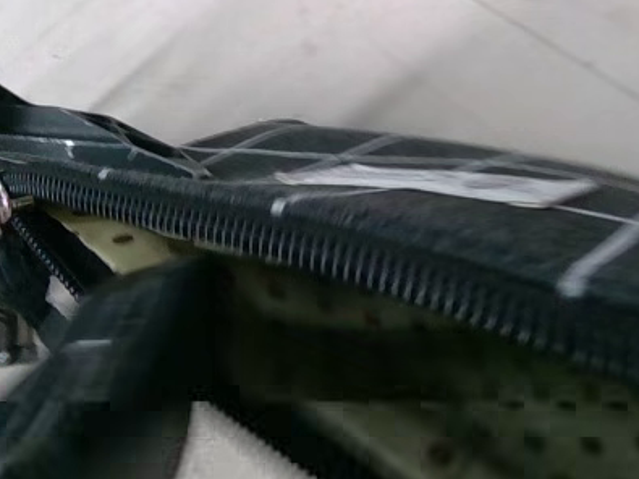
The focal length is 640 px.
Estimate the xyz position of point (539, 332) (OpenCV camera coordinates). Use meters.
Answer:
(0.023, 0.010, 0.066)

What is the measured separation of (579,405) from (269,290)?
0.050 m

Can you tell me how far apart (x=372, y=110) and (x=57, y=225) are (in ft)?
0.484

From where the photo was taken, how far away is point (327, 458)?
8.8 centimetres

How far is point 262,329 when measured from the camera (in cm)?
10.1

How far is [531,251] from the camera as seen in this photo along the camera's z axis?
2.91 inches

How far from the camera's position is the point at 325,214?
0.257 feet

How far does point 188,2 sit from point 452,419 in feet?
0.990

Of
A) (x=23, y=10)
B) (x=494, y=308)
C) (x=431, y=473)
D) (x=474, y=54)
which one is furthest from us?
(x=23, y=10)

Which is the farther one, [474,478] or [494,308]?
[474,478]

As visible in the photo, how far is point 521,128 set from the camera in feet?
0.665

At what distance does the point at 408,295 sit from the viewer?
73 mm

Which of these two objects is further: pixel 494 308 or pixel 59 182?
pixel 59 182

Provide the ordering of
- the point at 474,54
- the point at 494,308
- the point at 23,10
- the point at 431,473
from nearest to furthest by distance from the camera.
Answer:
the point at 494,308
the point at 431,473
the point at 474,54
the point at 23,10

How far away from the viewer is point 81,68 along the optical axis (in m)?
0.353

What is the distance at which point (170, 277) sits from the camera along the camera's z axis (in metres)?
0.089

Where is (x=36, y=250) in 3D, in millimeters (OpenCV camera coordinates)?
(-48, 2, 110)

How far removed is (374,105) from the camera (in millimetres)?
237

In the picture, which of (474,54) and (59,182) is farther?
(474,54)

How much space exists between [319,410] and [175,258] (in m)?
0.031

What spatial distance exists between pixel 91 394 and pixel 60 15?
1.309ft

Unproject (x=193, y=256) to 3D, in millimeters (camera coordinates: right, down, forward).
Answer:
(-19, 3, 97)
